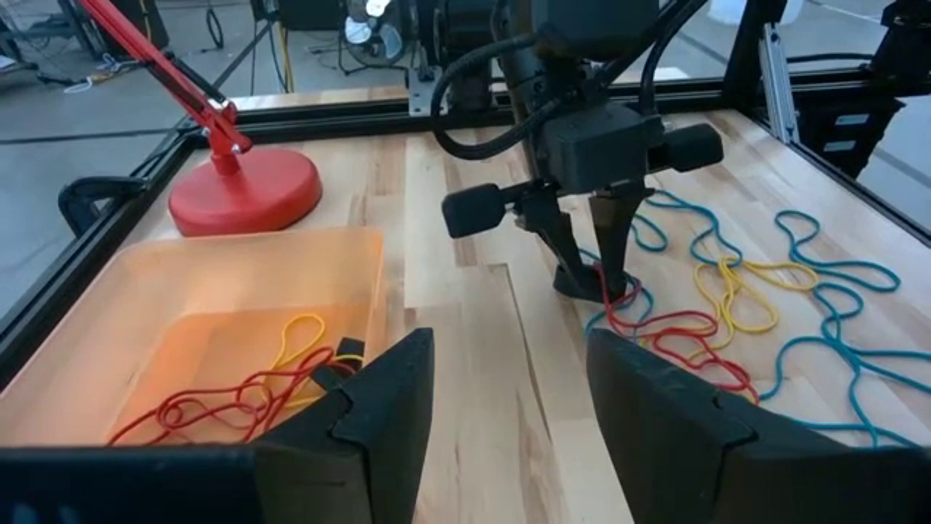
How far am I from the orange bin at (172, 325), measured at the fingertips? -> 343 millimeters
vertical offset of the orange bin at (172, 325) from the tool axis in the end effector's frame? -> down 109 millimeters
